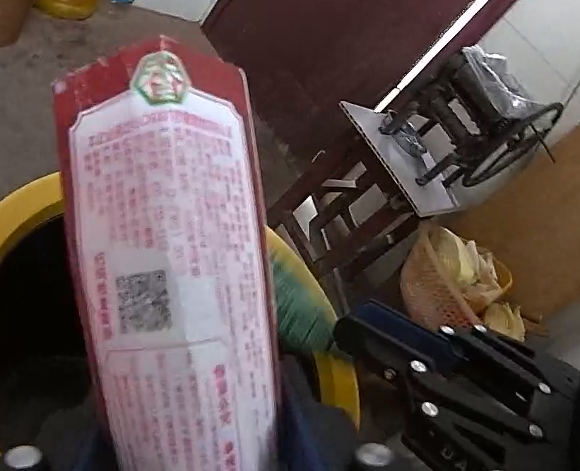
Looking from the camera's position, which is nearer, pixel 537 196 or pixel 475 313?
pixel 475 313

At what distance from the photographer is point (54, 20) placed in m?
1.221

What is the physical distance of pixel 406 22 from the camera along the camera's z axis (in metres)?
1.223

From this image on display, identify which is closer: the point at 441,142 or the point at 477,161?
the point at 477,161

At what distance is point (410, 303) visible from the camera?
887 mm

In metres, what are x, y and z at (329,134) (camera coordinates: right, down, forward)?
(0.140, -0.338, 1.442)

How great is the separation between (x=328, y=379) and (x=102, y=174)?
248 millimetres

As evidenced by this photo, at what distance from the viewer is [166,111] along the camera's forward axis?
8.6 centimetres

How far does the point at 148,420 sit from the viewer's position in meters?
0.083

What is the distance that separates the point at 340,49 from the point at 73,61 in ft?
2.866

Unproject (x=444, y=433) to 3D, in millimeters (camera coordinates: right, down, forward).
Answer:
(54, 63, 127)

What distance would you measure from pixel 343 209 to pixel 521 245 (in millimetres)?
545

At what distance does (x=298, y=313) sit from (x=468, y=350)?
5.05 inches

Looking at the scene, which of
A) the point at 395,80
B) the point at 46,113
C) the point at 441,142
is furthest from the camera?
the point at 395,80

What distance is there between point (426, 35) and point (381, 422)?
1.102 metres

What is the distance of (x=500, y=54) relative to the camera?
1.084 meters

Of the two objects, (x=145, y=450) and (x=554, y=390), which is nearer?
(x=145, y=450)

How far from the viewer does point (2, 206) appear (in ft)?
0.676

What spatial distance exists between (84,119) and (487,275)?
0.917 m

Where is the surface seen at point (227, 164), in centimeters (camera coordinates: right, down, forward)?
(-1.4, -1.6, 9.7)

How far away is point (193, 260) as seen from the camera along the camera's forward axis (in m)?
0.087

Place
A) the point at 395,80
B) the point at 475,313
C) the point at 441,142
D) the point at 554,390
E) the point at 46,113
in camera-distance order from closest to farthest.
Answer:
the point at 554,390 → the point at 475,313 → the point at 46,113 → the point at 441,142 → the point at 395,80

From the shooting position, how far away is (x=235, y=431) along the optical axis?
3.49 inches
